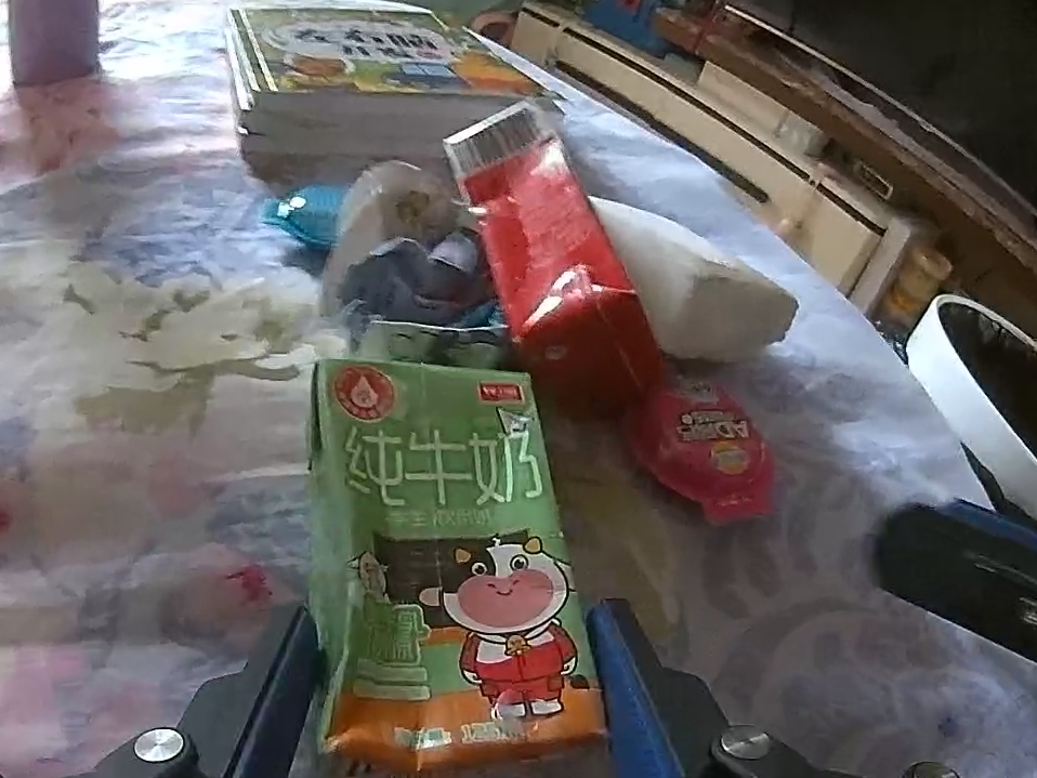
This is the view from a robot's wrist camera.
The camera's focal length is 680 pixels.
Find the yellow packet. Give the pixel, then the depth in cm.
I can't find the yellow packet in this picture.
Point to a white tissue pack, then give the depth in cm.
(693, 280), 18 cm
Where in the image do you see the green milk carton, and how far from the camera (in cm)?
(444, 572), 11 cm
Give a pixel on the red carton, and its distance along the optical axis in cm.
(563, 280), 17 cm
